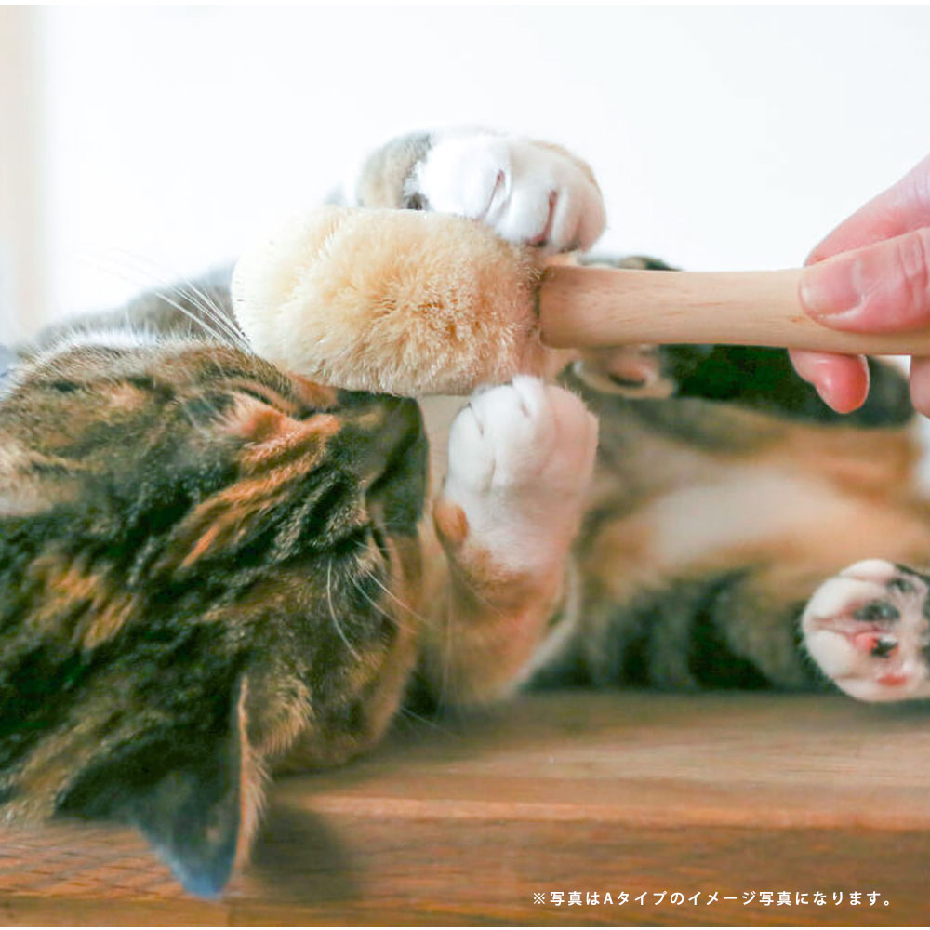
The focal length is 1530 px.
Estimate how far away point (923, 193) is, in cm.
38.8
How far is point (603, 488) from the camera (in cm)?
44.8
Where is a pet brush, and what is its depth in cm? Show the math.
Location: (489, 302)
Endpoints: (232, 291), (924, 336)
Size in pixels = √((924 - 232)² + (336 - 291)²) = 693 px
Actual size ≈ 14.0 cm
Depth = focal length · actual size / size in pixels = 1530 · 14.0 / 693 = 30.9 cm
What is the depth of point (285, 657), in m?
0.329
